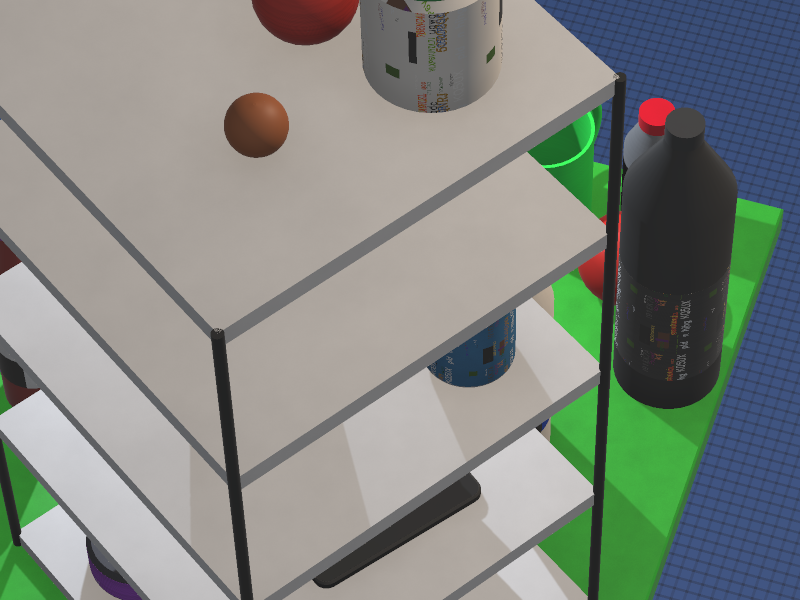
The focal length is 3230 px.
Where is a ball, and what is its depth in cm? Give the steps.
Pixel: (256, 125)
Edge pixels: (224, 125), (288, 125)
Size in pixels = 288 - 224 = 64 px
Actual size ≈ 3.9 cm
Depth = focal length × actual size / size in pixels = 3230 × 3.9 / 64 = 196.8 cm
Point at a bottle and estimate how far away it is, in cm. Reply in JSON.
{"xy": [674, 267], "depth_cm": 248.6}
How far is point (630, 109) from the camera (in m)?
3.812
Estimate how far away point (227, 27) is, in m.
2.045
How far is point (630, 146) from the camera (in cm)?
266.8
